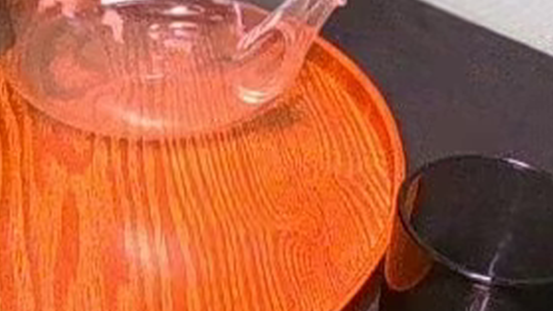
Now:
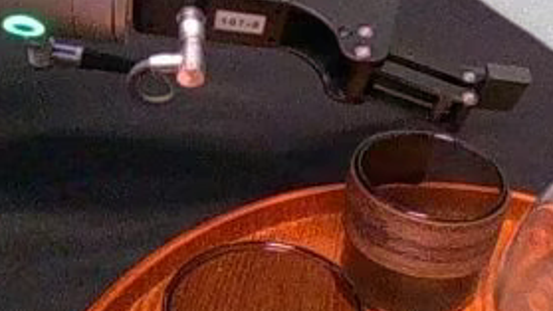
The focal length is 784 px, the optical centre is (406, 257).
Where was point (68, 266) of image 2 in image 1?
out of view
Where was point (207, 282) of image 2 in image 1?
out of view
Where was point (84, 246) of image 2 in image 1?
out of view
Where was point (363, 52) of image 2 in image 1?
out of view
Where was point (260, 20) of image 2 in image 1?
out of view
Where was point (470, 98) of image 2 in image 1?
out of view
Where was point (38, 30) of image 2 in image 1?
out of view
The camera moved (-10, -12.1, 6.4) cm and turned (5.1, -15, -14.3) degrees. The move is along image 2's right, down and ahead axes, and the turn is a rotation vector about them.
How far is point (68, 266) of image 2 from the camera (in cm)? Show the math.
In image 1: out of view, so can't triangulate
Depth by eye ≈ 34.7 cm
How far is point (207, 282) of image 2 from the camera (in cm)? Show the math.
In image 1: out of view, so can't triangulate
Depth by eye ≈ 28.6 cm
